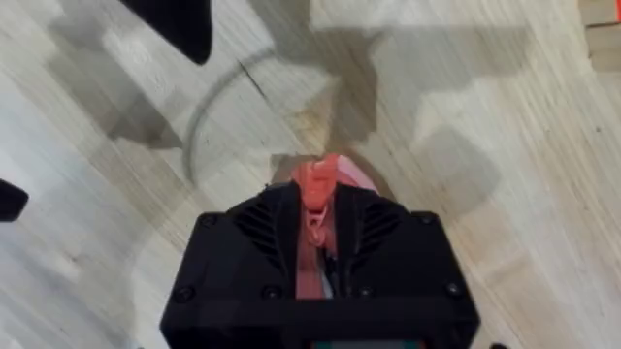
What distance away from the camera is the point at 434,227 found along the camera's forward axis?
6.03 inches

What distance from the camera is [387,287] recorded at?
128mm

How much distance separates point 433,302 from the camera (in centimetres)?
11.7

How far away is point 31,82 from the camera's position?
248mm

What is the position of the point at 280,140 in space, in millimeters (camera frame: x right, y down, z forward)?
(-25, -22, 259)

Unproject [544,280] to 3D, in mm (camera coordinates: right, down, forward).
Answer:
(191, 92, 294)

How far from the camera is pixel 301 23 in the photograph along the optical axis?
0.234 meters

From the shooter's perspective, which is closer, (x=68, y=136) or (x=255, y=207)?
(x=255, y=207)

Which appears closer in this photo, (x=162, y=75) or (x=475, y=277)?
(x=162, y=75)

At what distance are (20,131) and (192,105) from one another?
129mm

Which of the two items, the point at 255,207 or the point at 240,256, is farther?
the point at 255,207

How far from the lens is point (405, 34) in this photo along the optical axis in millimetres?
236

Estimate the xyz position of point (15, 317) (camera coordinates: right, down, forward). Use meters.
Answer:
(-0.263, 0.130, 0.311)

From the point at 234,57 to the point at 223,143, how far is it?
0.062 metres

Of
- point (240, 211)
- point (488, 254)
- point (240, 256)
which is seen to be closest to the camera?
point (240, 256)

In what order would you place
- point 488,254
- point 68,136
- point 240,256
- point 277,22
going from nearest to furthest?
point 240,256 → point 277,22 → point 68,136 → point 488,254

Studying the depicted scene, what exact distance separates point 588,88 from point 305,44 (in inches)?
7.81

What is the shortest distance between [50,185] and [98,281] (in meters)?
0.089

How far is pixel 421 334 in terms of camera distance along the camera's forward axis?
4.38 inches

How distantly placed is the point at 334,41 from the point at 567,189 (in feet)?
0.681

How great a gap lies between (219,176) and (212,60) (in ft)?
0.276

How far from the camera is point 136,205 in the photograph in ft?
0.906

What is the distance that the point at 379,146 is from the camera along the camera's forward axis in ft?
0.853
